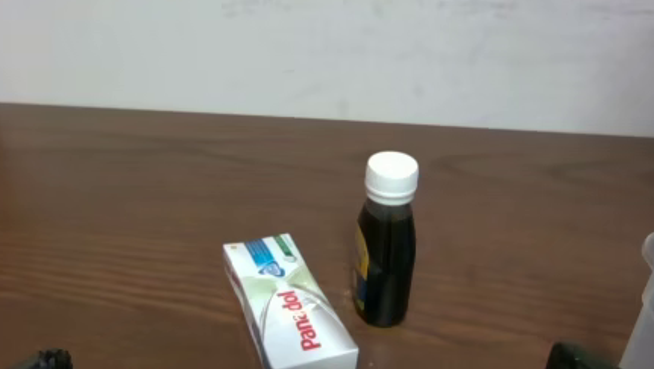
**Question:** Length of the straight line joining point x=472, y=12 and point x=522, y=110 (m)?
**Answer:** 0.130 metres

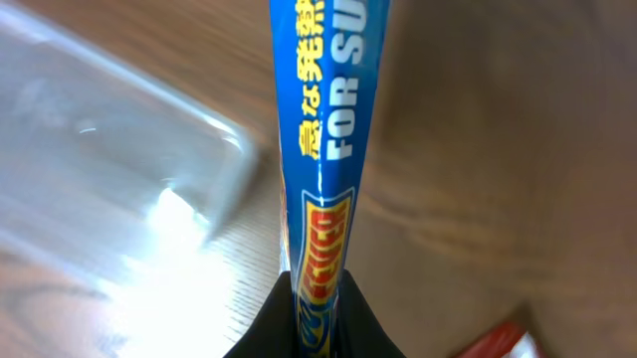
**Question:** Length of the straight line joining point x=190, y=138 and point x=628, y=244 (m)?
**Answer:** 0.418 metres

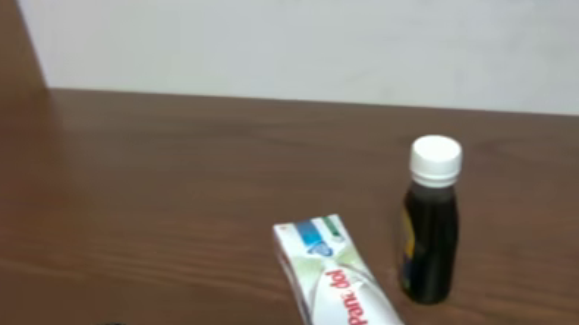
**Question:** Length of the straight line joining point x=258, y=172 and point x=293, y=293 (m)?
**Answer:** 0.175 metres

